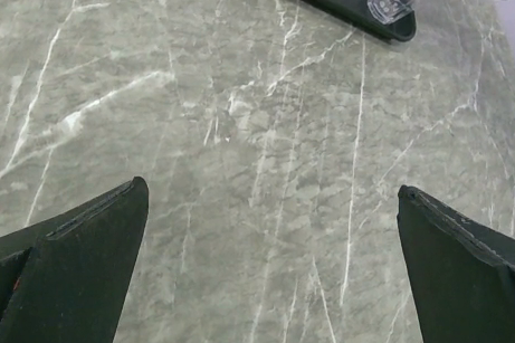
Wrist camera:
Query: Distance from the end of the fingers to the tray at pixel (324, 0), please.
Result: 0.381 m
